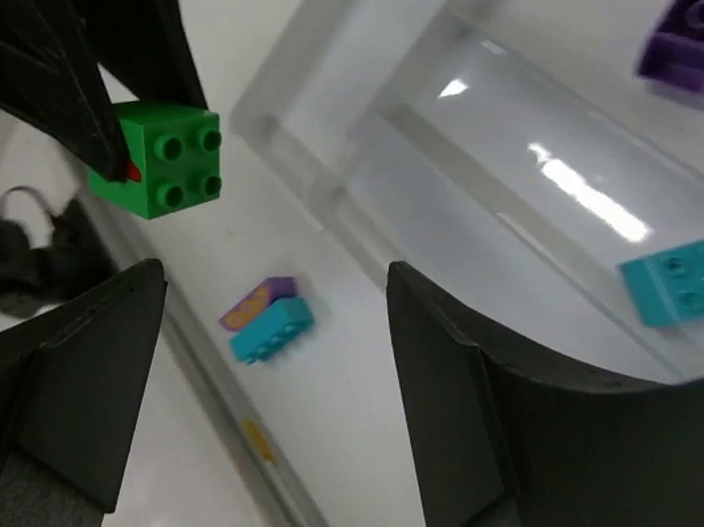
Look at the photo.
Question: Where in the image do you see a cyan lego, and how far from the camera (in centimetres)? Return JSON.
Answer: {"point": [668, 282], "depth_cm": 23.4}

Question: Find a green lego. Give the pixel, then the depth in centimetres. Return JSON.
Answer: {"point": [160, 161], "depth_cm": 16.7}

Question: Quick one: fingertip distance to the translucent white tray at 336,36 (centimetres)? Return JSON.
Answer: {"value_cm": 31.2}

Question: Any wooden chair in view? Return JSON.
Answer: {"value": false}

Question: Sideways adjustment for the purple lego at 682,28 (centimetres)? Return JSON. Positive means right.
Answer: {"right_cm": 18.8}

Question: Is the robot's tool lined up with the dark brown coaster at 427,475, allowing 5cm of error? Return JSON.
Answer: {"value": null}

